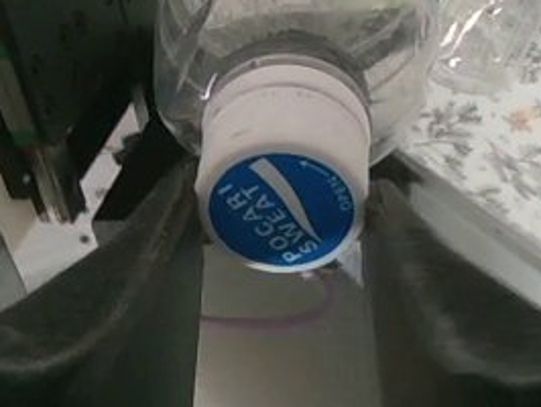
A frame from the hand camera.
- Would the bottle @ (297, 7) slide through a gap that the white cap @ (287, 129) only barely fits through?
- No.
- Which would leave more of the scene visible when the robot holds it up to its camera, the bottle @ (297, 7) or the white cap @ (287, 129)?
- The white cap.
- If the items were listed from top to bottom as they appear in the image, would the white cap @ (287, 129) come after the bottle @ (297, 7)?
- Yes.
